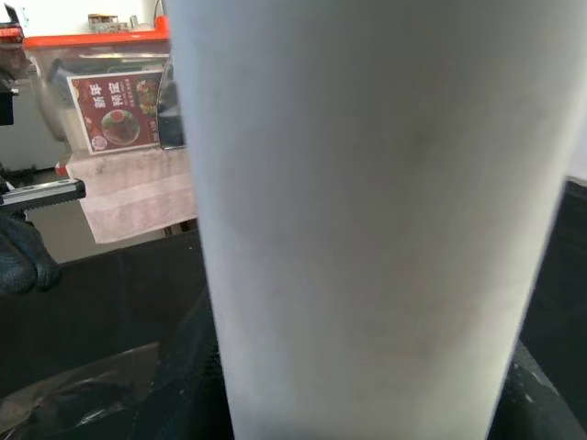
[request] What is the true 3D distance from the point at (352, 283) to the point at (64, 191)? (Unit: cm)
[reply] 27.4 centimeters
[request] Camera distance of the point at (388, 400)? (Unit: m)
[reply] 0.062 meters
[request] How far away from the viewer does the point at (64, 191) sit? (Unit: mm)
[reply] 264 millimeters
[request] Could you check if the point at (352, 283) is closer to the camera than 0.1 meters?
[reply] yes
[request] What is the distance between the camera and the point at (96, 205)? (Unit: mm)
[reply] 649 millimeters
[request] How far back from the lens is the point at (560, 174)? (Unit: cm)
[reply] 5.3 centimeters
